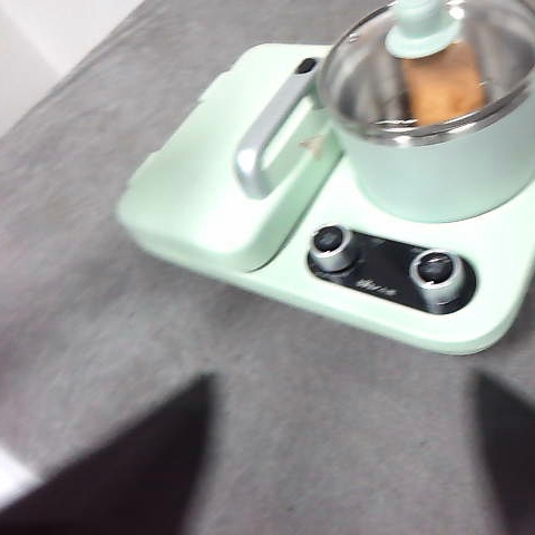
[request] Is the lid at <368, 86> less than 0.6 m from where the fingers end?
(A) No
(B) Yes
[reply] (B)
